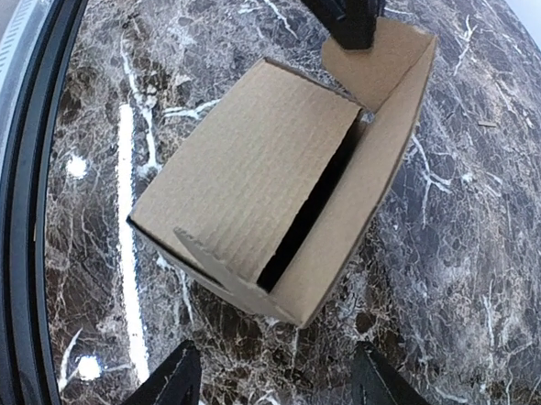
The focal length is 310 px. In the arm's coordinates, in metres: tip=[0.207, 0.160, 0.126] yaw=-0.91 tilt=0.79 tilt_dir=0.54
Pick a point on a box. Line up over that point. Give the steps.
Box: at (261, 206)
Where the gripper would land: (257, 329)
Gap right in the picture ~ -0.005 m
Gap up in the picture ~ 0.056 m
Picture right, in the arm's axes = (cos(yaw), sin(yaw)) = (cos(-0.91), sin(-0.91)) = (0.614, -0.790)
Picture up, in the arm's axes = (-sin(yaw), cos(yaw)) = (0.790, 0.614)
Move = gap right * picture right + gap up * picture up = -0.005 * (0.614, -0.790) + 0.056 * (0.790, 0.614) = (0.041, 0.038) m
Goal = tip + move = (0.207, 0.160) + (0.041, 0.038) = (0.248, 0.198) m
Length of the move = sqrt(0.041**2 + 0.038**2) = 0.056 m
Already lined up (within 0.02 m)? 0.056 >= 0.02, so no
